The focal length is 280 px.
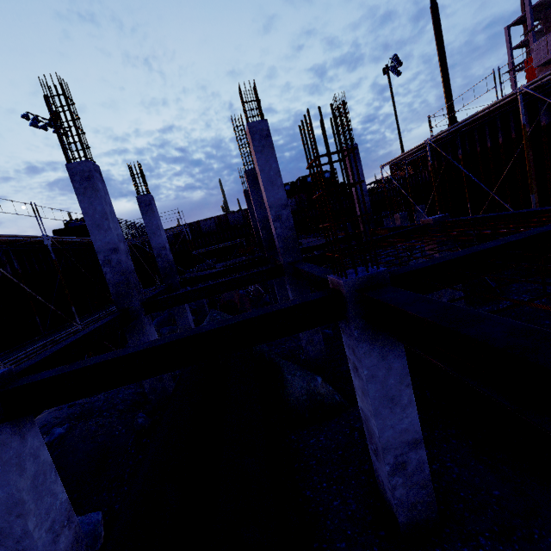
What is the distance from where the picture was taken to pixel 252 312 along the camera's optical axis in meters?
3.71

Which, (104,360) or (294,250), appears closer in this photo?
(104,360)

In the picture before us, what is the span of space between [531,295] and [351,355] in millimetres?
8784

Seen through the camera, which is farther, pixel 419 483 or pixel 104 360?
pixel 419 483

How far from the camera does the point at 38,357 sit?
14.6 ft

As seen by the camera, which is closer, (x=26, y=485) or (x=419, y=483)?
(x=26, y=485)

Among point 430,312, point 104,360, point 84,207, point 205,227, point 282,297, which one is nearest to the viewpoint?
point 430,312

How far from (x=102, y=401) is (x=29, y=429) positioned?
25.1 feet

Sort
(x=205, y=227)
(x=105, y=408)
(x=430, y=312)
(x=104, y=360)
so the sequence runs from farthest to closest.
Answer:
1. (x=205, y=227)
2. (x=105, y=408)
3. (x=104, y=360)
4. (x=430, y=312)

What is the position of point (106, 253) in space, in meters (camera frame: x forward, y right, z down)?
(7.71, -4.73, -0.61)

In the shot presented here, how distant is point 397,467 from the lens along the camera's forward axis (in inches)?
150

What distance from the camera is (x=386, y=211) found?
1566 inches

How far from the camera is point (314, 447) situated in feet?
21.4

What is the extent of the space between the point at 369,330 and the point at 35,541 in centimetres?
479

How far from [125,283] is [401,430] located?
24.7ft

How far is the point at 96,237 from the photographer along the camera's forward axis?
7633 mm

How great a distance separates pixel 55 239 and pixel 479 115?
17.0 meters

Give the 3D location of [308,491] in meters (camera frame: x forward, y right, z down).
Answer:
(5.26, 0.63, 4.12)

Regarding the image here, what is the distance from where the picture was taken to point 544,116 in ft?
29.2

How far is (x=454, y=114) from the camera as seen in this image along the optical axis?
13109mm

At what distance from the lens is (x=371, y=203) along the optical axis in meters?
43.2

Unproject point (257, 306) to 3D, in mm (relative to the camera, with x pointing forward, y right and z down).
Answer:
(24750, -1586, 2746)

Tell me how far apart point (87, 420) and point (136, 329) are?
146 inches
